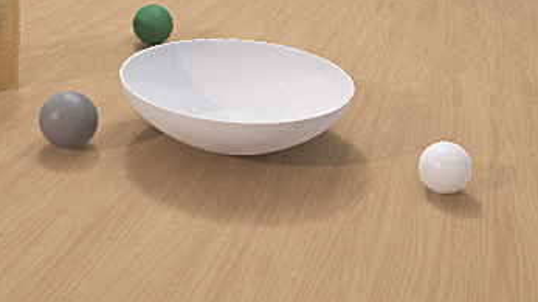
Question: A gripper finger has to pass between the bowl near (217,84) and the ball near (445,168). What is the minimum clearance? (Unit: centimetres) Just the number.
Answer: 5.9

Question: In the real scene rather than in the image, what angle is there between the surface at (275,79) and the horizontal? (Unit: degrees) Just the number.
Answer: 43

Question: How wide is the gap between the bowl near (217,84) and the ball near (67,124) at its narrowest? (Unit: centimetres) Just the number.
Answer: 2.2

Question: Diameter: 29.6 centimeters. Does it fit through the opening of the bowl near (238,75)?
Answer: No.

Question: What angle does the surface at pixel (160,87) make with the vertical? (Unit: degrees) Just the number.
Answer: 49

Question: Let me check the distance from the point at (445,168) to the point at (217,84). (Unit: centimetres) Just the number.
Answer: 20.4

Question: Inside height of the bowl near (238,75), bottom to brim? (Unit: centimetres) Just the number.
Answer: 4.5

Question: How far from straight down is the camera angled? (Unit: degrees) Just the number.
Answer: 64

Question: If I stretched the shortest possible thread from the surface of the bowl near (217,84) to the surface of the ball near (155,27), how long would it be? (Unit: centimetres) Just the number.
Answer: 12.0

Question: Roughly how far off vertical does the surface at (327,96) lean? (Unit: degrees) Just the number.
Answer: 42

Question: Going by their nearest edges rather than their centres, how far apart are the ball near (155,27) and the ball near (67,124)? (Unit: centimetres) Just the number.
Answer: 19.9

